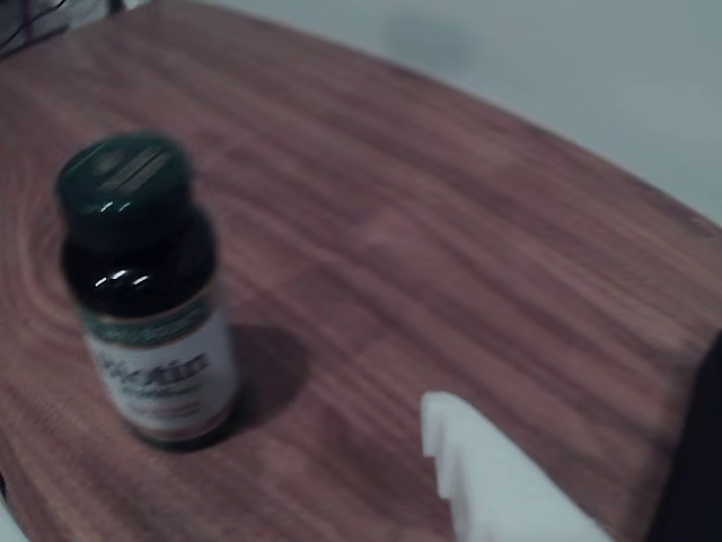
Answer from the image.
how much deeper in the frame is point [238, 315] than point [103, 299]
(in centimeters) 13.5 centimeters
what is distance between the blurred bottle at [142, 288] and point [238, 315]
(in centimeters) 13.7 centimeters
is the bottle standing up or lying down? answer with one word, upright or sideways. upright
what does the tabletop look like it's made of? it looks like wood, or something with a wood-grain finish.
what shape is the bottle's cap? it's a short round cylinder with a flat top.
